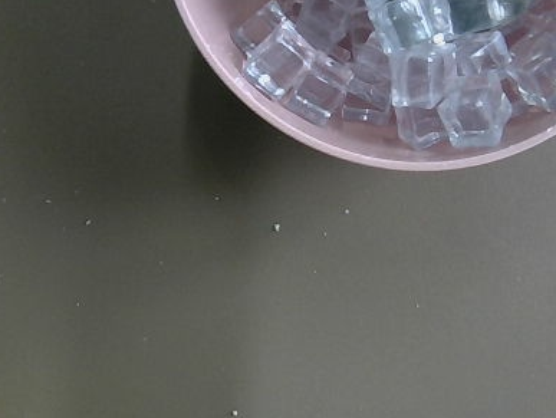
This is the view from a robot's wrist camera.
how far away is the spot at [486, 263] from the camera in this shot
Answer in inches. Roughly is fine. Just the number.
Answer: 13
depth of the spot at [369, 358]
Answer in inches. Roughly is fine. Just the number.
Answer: 14
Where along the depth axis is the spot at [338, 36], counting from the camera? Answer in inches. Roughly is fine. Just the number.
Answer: 11
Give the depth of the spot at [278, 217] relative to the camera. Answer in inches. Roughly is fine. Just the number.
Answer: 14
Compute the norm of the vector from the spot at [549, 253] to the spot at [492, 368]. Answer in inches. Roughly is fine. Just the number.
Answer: 3
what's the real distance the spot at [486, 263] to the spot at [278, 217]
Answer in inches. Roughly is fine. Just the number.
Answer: 4
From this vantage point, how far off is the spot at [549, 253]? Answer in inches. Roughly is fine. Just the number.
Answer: 13
